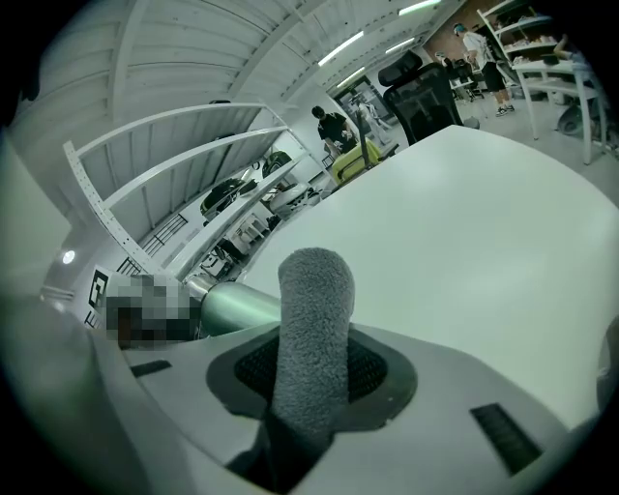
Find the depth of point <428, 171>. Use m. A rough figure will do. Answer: 0.20 m
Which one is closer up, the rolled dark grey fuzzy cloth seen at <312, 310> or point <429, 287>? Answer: the rolled dark grey fuzzy cloth seen at <312, 310>
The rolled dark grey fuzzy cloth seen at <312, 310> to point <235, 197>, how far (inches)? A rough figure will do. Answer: 36 in
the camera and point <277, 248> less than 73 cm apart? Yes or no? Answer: yes
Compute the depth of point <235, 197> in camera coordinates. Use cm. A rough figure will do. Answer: 78 cm
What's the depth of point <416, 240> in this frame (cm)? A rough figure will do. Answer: 14 cm
